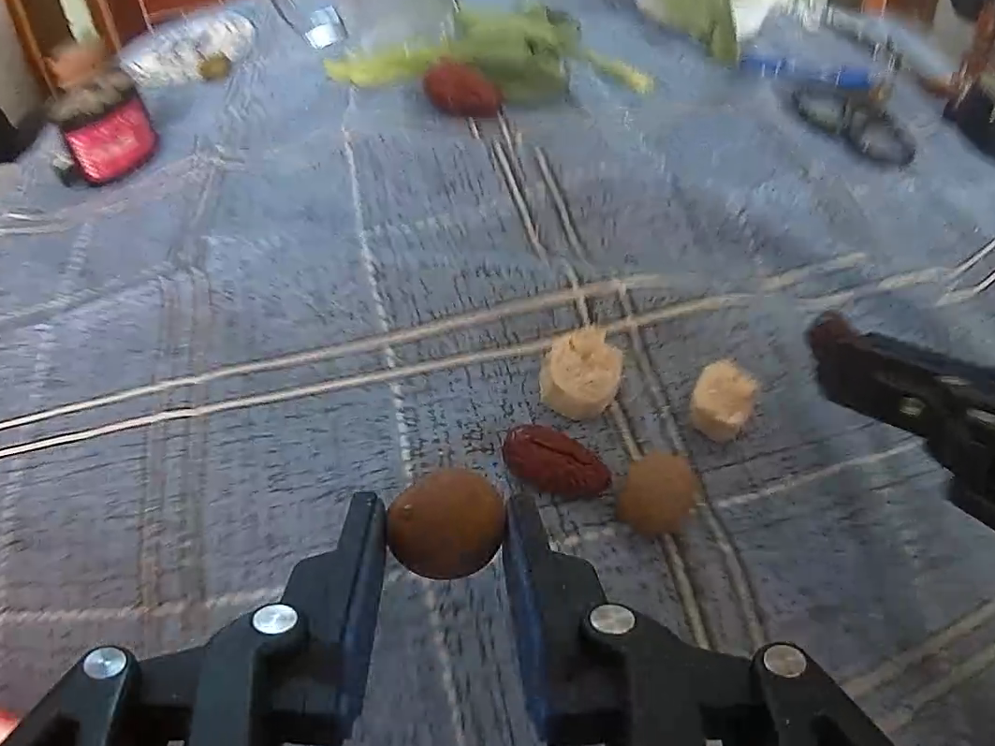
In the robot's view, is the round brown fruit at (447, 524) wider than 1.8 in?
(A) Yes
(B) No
(B) No
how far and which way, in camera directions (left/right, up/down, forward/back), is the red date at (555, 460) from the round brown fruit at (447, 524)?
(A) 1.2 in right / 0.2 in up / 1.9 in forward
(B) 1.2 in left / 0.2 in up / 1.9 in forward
(A) 1.2 in right / 0.2 in up / 1.9 in forward
